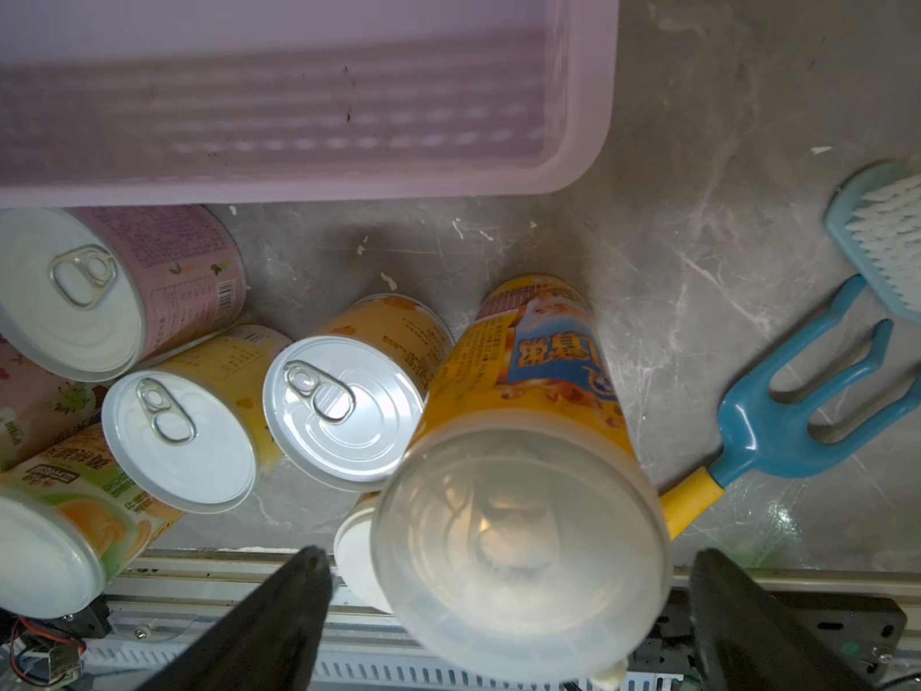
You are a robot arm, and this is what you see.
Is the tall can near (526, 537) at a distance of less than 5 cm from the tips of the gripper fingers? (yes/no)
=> yes
